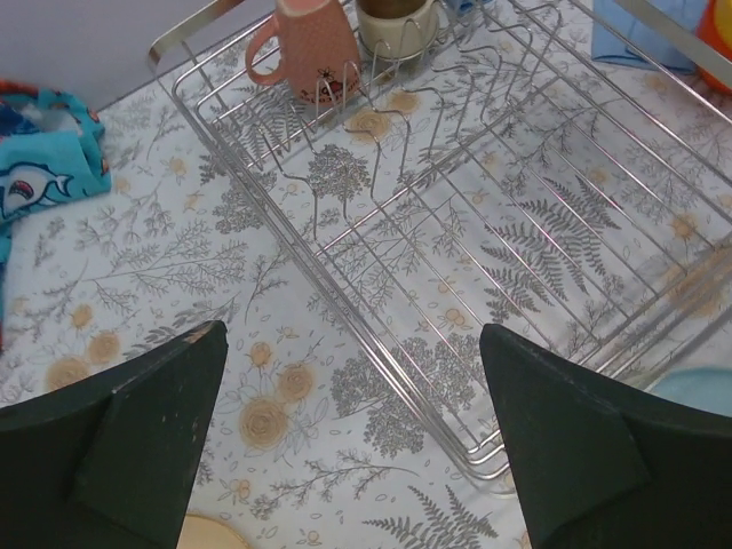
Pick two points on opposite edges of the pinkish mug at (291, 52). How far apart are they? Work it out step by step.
Physical size ≈ 9.4 cm
Opposite edges: (246, 52), (358, 52)
Size in the image = 358 - 246 = 112 px
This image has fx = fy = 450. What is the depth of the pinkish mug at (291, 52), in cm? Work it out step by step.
Distance = focal length · physical size / size in the image = 450 · 9.4 / 112 = 37.8 cm
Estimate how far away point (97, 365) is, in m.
0.39
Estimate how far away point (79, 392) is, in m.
0.09
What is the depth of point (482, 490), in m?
0.33
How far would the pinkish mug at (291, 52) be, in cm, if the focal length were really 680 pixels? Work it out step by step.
Distance = focal length · physical size / size in the image = 680 · 9.4 / 112 = 57.1 cm
